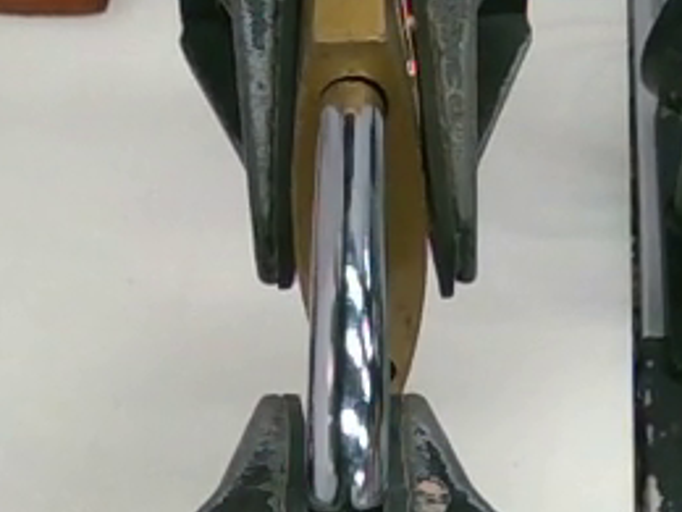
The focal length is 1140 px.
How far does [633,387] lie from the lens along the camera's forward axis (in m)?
0.522

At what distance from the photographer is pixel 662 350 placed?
528 millimetres

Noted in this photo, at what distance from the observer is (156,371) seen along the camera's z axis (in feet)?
1.779

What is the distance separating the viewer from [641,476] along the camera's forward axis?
488 mm

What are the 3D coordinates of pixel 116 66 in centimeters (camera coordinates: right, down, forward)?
(-13.9, -11.7, 71.0)

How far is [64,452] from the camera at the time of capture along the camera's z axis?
51.4 centimetres

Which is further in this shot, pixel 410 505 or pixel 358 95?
pixel 358 95

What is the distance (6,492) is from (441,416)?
0.196m

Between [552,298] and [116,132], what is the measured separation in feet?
0.897

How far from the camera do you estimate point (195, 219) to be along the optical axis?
0.611m

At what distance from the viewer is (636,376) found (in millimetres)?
528

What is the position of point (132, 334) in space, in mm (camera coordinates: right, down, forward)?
(-102, 39, 559)

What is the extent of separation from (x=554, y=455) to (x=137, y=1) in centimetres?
43.2

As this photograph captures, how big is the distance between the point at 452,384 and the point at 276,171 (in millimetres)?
381

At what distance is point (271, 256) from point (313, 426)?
0.145 ft

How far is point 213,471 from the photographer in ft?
1.643

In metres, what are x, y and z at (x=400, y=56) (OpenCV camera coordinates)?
(0.008, -0.026, 0.148)

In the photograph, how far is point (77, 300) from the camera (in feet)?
1.891

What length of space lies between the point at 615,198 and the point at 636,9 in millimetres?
174
